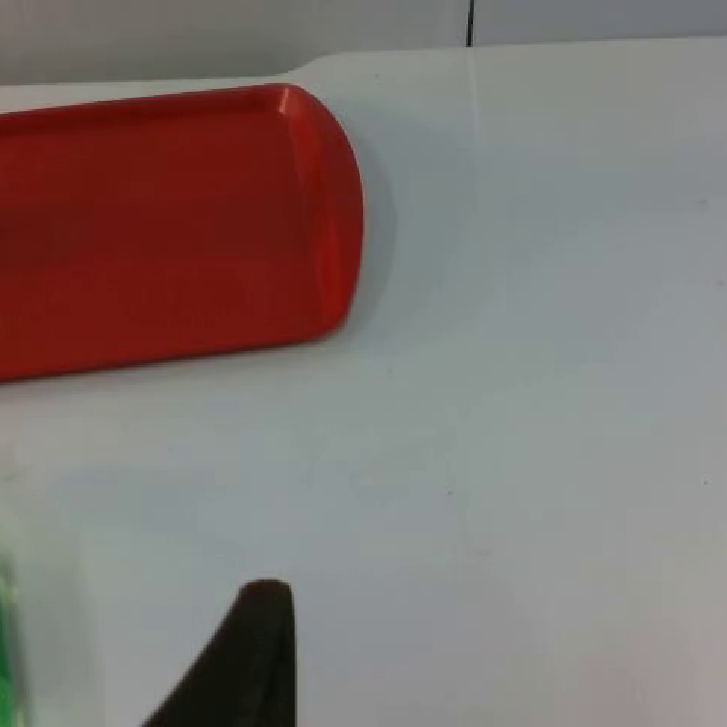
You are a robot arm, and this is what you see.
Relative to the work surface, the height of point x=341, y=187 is two centimetres.
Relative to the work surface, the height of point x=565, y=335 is zero centimetres.
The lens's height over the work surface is thirty-nine centimetres.
